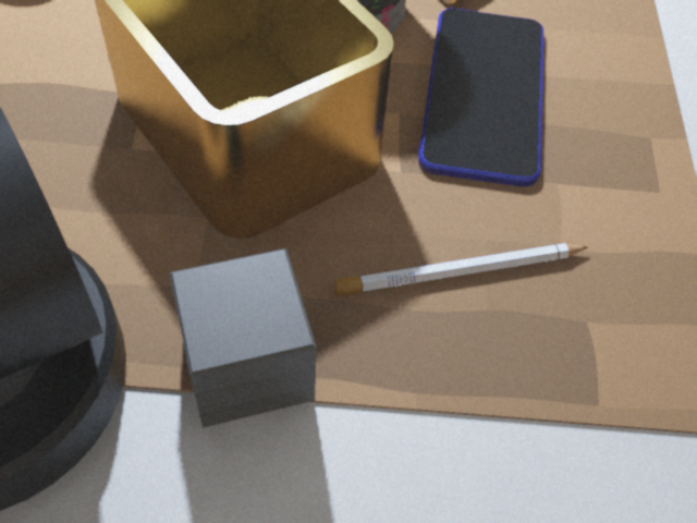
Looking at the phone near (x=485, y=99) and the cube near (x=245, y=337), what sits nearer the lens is the cube.
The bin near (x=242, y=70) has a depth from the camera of 52.9 cm.
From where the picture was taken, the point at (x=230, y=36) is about 53.9 cm away.
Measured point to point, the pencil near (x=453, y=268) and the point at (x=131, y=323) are 17.1 cm apart.
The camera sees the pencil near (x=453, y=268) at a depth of 43.9 cm.
